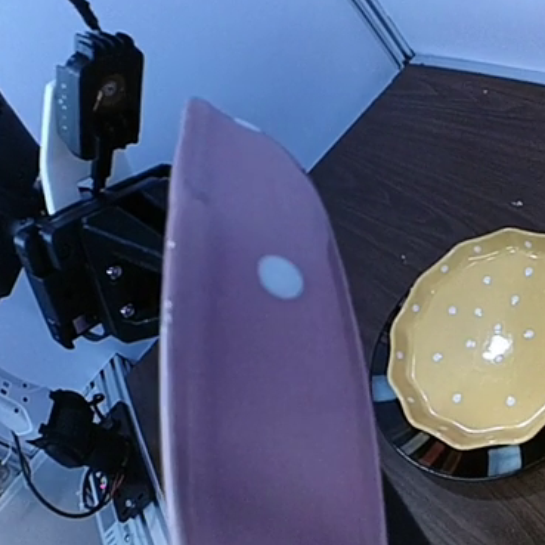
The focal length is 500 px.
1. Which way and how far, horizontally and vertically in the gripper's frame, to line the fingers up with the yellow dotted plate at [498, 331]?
Right 0.167 m, down 0.160 m.
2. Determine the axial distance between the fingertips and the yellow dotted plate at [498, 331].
0.256 m.
